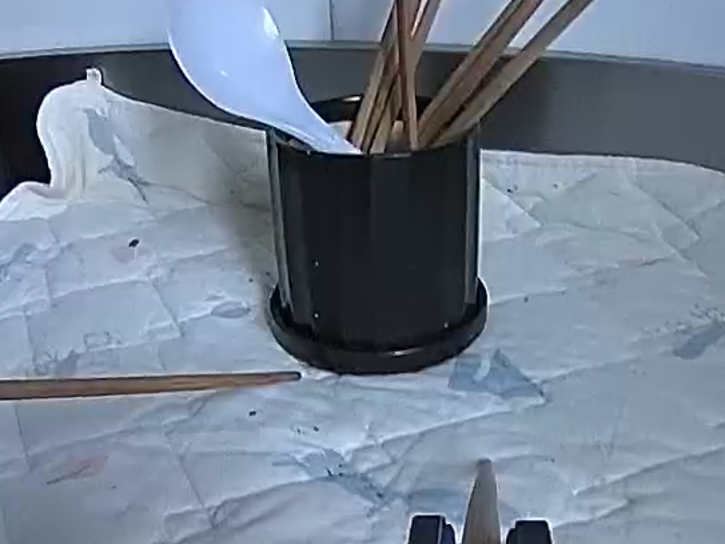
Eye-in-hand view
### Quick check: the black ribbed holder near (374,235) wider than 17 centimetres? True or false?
false

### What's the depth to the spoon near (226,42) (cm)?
35.5 centimetres

